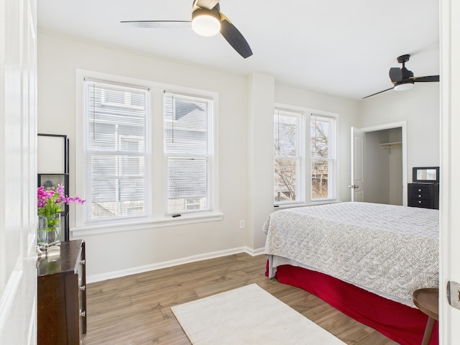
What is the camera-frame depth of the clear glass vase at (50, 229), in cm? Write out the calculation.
Edges: (45, 216), (45, 249)
Physical span across the line of sight ≈ 23.5 cm
Apparent span = 249 - 216 = 33 px
Focal length ≈ 250 px
Depth = focal length * physical span / apparent span = 250 * 23.5 / 33 = 178.0 cm
